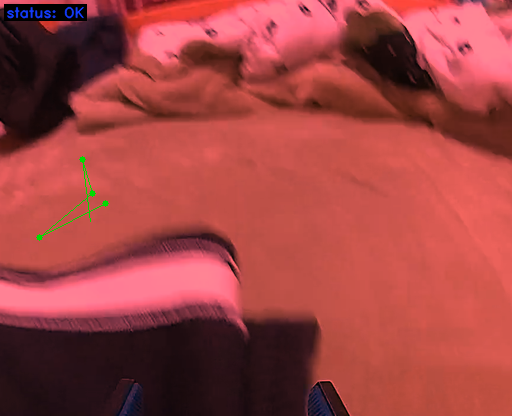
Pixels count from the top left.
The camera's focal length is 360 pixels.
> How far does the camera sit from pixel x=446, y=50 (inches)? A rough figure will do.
20
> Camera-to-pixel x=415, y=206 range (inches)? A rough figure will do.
14
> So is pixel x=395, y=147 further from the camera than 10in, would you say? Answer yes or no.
yes
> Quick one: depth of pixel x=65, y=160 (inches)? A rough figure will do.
25
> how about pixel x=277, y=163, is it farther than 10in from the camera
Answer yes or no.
yes
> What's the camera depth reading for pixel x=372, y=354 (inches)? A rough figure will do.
8
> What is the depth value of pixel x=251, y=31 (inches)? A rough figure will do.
25
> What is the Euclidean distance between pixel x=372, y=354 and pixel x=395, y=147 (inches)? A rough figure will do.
15
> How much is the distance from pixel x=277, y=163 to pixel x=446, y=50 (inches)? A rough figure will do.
14
